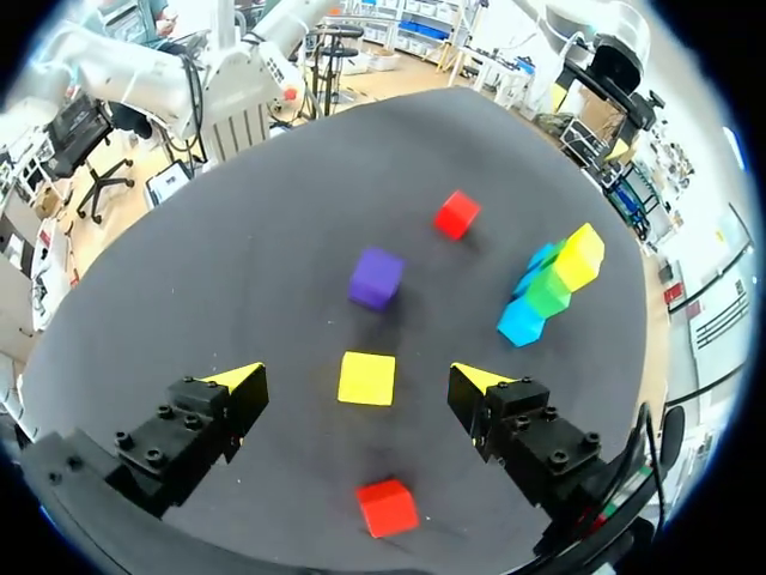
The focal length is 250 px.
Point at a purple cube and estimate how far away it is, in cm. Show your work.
Location: (376, 278)
Edges: (365, 304), (387, 251)
Size in the image = √((387 − 365)² + (304 − 251)²) = 57 px
Physical size ≈ 4.2 cm
Depth = focal length × physical size / size in the image = 250 × 4.2 / 57 = 18.4 cm
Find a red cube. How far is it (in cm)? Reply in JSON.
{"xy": [459, 210], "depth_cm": 21.3}
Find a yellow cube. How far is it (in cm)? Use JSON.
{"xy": [365, 371], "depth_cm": 13.9}
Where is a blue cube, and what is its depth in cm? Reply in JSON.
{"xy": [520, 324], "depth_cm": 18.0}
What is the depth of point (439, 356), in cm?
18.1
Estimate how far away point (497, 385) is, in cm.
7.2
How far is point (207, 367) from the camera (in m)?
0.150
